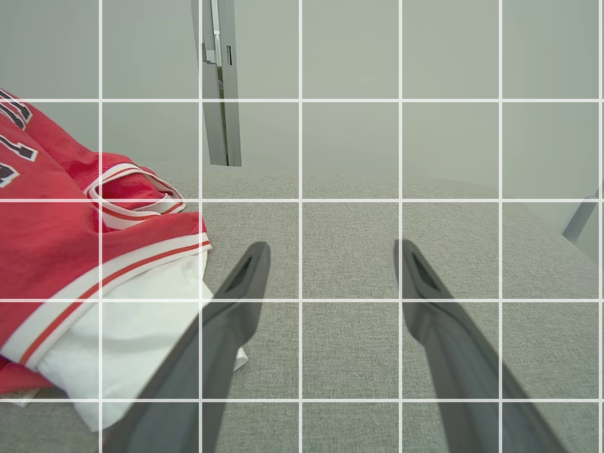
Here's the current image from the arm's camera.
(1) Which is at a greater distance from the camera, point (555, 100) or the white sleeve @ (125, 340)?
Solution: point (555, 100)
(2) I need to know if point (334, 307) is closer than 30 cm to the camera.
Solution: yep
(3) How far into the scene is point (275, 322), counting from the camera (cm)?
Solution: 22.5 cm
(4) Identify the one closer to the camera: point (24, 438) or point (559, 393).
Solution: point (24, 438)
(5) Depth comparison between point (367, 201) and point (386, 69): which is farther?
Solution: point (386, 69)
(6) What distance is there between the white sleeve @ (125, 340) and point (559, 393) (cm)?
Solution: 27.8 cm
